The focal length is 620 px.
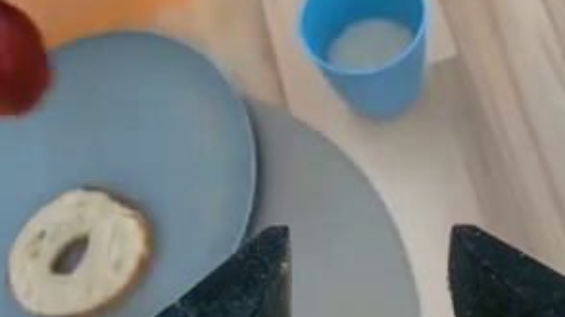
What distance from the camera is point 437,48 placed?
1.529 feet

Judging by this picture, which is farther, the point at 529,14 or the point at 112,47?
the point at 112,47

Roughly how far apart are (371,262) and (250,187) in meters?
0.102

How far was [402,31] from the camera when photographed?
1.416ft

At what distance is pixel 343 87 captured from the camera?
1.319 feet

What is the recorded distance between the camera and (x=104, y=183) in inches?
19.69

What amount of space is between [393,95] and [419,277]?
0.125 m

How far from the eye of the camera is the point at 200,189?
47.6 cm

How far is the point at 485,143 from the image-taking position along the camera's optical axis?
1.423 feet

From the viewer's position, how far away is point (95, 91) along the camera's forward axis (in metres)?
0.528

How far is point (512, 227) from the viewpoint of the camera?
16.21 inches

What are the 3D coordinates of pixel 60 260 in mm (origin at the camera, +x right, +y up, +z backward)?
(-167, -76, -480)

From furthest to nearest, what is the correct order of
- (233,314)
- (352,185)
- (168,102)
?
1. (168,102)
2. (352,185)
3. (233,314)

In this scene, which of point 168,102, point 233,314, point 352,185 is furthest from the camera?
point 168,102

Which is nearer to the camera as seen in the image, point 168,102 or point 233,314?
point 233,314

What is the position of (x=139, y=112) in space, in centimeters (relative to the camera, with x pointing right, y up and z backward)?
(-11.6, 3.8, -51.2)

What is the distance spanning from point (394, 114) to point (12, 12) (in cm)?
26.9

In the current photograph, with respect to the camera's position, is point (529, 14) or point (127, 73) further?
point (127, 73)

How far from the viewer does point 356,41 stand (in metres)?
0.440

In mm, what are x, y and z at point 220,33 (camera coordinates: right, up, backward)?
(-52, 105, -522)

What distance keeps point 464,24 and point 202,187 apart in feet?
0.773

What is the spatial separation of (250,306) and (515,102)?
0.406 meters

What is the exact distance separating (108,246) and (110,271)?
19 millimetres
